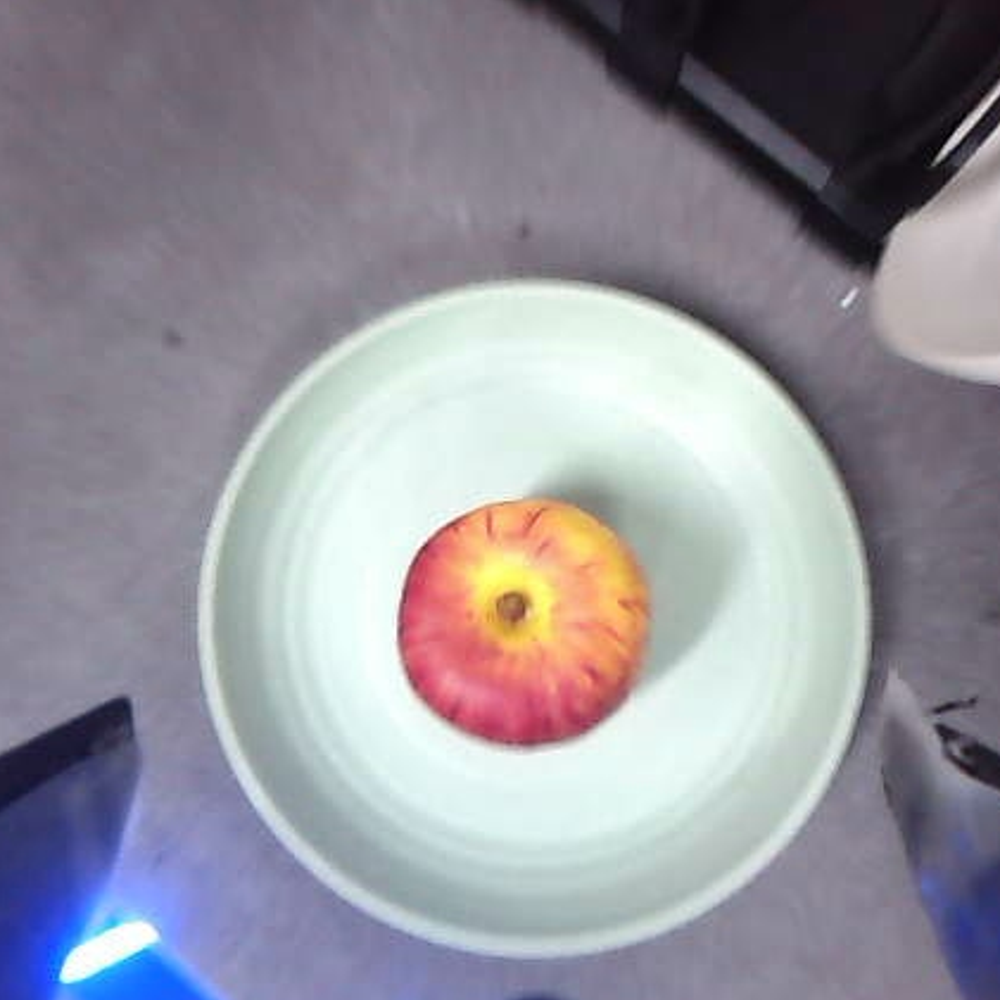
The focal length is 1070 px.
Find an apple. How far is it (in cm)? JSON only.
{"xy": [521, 611], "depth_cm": 27.4}
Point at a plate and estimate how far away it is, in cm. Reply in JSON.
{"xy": [595, 397], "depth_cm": 33.8}
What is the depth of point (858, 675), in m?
0.311
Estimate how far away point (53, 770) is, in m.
0.106
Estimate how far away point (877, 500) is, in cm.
33.7
